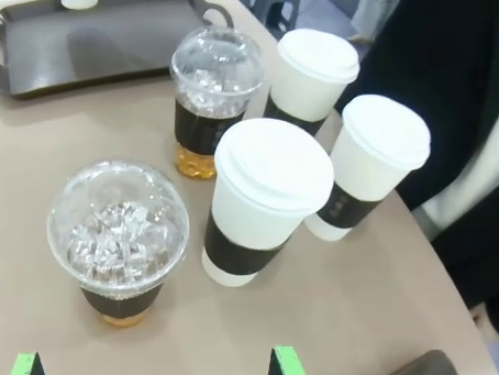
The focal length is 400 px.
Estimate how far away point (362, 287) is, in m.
0.43
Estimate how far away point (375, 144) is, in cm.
31.4
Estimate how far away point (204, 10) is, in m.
0.66
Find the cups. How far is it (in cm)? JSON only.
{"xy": [119, 239], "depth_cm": 21.8}
